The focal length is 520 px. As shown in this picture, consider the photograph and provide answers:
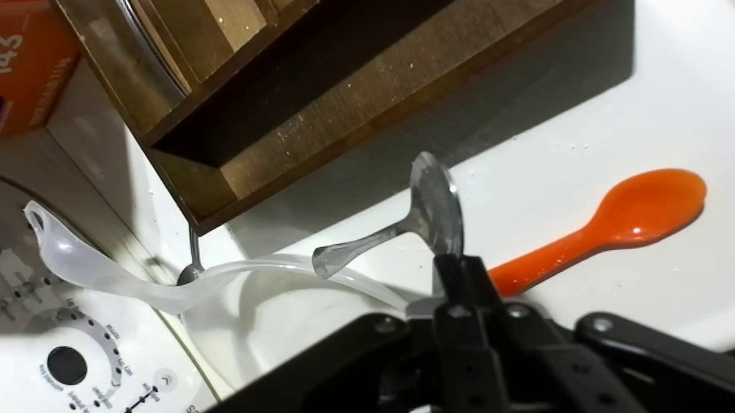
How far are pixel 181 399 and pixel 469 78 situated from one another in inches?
14.49

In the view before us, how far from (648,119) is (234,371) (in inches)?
14.42

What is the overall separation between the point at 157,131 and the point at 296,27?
0.126 meters

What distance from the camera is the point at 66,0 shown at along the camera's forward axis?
343 mm

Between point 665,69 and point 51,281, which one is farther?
point 51,281

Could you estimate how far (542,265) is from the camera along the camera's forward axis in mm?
292

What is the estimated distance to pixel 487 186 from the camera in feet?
0.991

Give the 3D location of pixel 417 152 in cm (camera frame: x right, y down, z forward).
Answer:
(3.0, -3.3, 31.5)

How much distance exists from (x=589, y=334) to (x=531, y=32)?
0.143m

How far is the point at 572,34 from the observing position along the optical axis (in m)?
0.255

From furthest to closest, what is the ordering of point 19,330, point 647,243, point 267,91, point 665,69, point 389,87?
point 19,330, point 267,91, point 389,87, point 647,243, point 665,69

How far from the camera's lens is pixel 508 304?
13.1 cm

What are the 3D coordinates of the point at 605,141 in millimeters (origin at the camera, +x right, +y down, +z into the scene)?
(120, -33, 264)

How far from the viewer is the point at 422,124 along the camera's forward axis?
308 millimetres

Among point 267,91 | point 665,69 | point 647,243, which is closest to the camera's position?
point 665,69

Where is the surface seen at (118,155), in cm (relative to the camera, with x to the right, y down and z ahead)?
(-21.2, -4.3, 44.3)

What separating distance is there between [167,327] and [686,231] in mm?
399

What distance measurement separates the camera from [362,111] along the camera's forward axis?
1.032 feet

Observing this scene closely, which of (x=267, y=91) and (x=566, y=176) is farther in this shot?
(x=267, y=91)

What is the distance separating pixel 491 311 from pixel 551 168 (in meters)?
0.172

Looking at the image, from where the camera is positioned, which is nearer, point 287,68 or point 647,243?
point 647,243

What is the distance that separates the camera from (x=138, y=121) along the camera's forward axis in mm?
348

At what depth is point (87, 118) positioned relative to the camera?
0.444m
